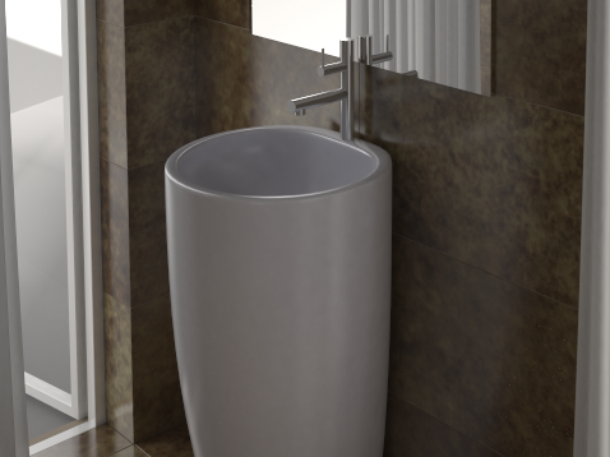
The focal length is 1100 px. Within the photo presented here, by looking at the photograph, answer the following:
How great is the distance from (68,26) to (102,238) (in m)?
0.56

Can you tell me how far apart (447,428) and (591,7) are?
1.01 metres

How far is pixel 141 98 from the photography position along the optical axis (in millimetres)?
2820

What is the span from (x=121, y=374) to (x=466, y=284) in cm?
114

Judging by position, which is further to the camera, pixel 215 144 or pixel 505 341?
pixel 215 144

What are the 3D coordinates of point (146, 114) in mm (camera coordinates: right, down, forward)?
(-398, -280, 2846)

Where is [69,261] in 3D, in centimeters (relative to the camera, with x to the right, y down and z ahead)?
(-61, 7, 309)

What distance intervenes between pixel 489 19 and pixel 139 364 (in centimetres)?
144

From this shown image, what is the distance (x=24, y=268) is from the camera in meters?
3.27

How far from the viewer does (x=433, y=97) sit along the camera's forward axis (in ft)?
7.35

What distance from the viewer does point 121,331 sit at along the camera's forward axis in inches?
120

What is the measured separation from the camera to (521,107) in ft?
6.78

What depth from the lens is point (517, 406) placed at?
2290 millimetres

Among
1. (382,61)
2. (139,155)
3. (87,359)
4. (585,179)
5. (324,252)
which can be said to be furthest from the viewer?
(87,359)

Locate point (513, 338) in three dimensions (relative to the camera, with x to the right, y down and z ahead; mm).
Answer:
(401, 204, 2248)

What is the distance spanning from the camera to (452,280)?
234 cm

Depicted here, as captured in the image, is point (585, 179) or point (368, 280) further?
point (368, 280)

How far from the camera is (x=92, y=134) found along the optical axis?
2.93 metres

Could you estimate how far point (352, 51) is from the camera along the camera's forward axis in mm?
2350

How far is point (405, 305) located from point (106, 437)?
3.44 ft

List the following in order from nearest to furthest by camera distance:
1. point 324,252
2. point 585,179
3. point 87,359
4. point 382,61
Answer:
point 585,179
point 324,252
point 382,61
point 87,359

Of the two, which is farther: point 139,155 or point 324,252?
point 139,155

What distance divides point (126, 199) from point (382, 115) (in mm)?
809
